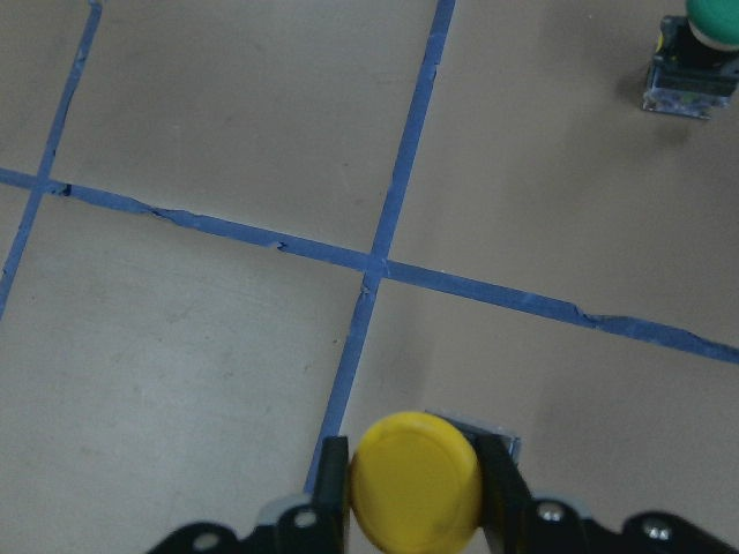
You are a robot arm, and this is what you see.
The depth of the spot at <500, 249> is 28 cm.
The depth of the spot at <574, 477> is 25 cm.
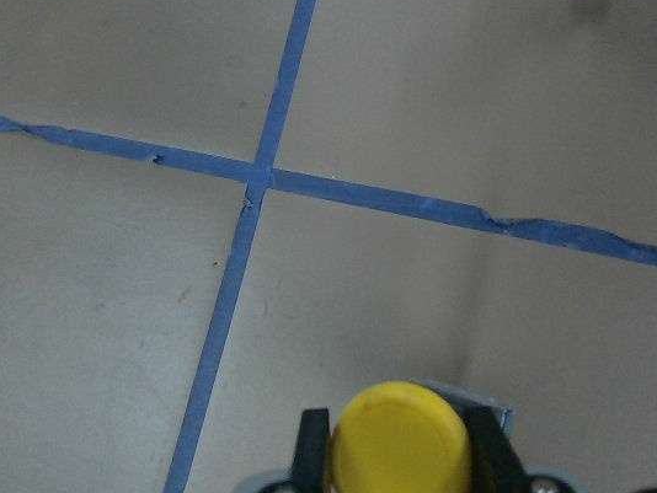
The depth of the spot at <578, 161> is 23 cm.
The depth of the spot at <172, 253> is 28 cm.
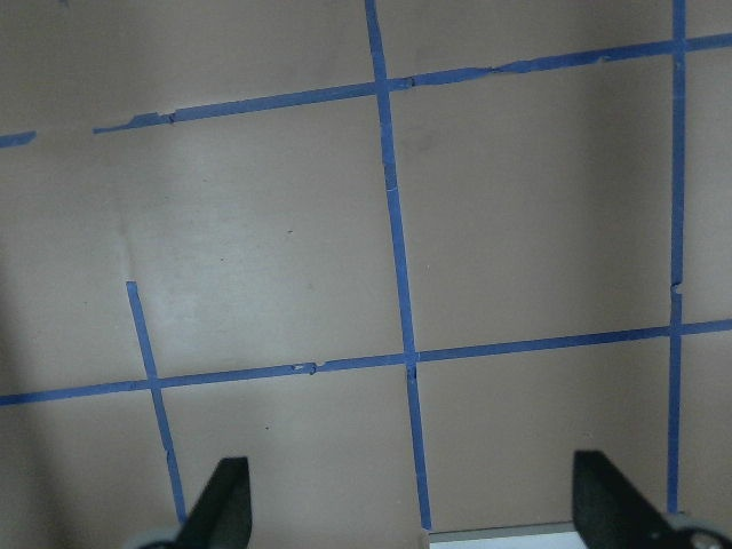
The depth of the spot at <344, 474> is 53 cm.
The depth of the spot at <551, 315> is 48 cm.
